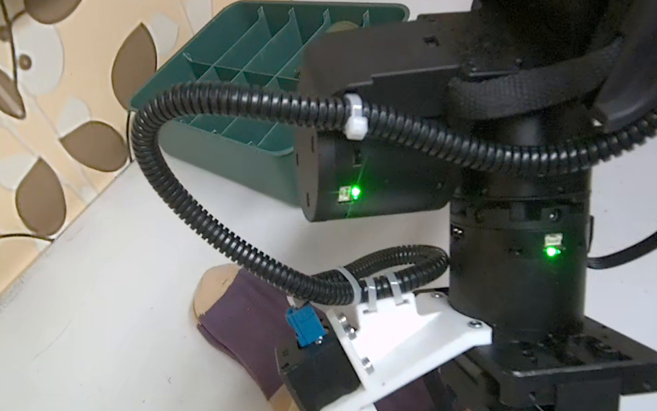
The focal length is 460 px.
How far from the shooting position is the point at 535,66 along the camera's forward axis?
6.63 inches

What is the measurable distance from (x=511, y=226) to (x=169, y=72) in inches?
21.12

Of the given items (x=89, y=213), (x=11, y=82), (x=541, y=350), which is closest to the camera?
(x=541, y=350)

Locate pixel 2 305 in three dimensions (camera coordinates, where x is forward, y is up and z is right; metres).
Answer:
(0.521, -0.118, -0.414)

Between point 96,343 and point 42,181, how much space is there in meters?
0.258

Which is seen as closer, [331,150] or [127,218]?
[331,150]

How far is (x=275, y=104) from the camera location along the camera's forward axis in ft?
0.466

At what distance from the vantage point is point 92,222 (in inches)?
22.79

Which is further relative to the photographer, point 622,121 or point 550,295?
point 550,295

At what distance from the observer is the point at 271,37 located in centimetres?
66.4

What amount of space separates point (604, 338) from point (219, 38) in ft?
1.952

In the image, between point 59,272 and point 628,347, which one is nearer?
point 628,347

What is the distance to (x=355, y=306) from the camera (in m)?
0.201

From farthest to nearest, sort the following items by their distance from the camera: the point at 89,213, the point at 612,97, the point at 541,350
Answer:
the point at 89,213
the point at 541,350
the point at 612,97

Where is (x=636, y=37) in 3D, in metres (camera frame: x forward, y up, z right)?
(0.147, 0.044, 0.086)

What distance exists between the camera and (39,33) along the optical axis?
0.538m

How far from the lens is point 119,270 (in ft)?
1.660

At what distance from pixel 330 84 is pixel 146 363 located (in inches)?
14.18

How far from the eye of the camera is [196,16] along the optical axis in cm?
71.2

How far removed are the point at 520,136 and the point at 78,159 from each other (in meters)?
0.610

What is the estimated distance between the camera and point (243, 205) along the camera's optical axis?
52.3 cm

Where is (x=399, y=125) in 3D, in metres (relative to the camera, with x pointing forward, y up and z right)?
(0.153, 0.024, 0.021)

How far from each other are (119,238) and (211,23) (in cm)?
31.3
